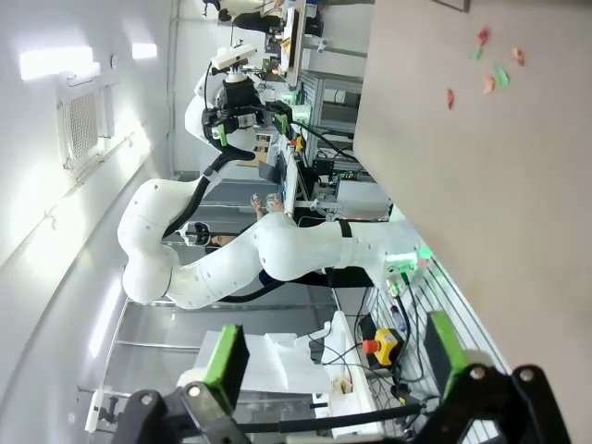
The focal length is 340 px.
**Question:** I want to know how far the spot at (71, 54) is from the camera. Answer in m.
**Answer:** 2.051

**Question:** I want to know how far the spot at (382, 128) is from the camera. Answer in m.
**Answer:** 0.688

**Question:** I want to know how far the spot at (88, 181) is from the camera. Answer in m.
**Answer:** 2.554

**Question:** I want to know how far the spot at (378, 381) is from the camera. Answer in m.
**Answer:** 0.843

**Question:** I want to know how far the spot at (85, 85) is from the camera. Answer in m.
**Answer:** 2.333

**Question:** I want to know how far the spot at (375, 263) is from the camera. Answer in m.
**Answer:** 0.754

**Question:** How much distance separates the camera from the spot at (383, 305)? Answer in m.
**Answer:** 0.927

**Question:** How far are the spot at (85, 85) and the spot at (382, 128) from each other? Answer in m.
**Answer:** 2.742

